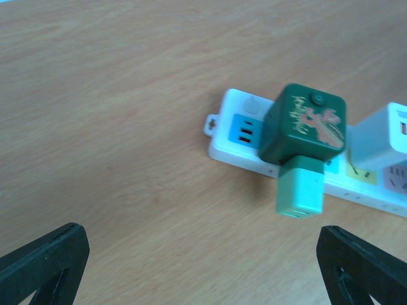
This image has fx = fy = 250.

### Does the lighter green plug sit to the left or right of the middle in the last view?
Right

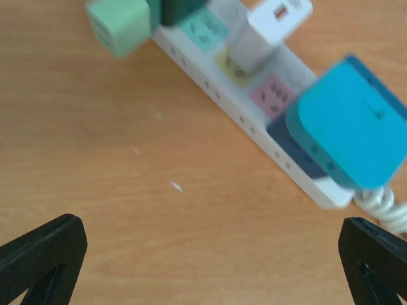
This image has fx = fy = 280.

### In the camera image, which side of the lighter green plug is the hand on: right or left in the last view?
Right

